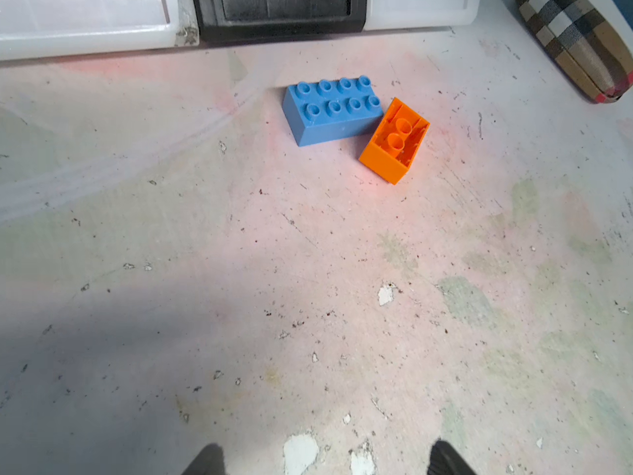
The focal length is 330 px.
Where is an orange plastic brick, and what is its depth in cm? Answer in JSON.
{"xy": [391, 151], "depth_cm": 22.7}
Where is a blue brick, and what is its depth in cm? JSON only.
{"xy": [332, 110], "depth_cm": 21.5}
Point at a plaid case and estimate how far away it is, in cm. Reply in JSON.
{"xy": [571, 28], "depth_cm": 34.3}
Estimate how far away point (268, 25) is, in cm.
21.0
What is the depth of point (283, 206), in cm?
20.9
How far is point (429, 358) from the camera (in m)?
0.21
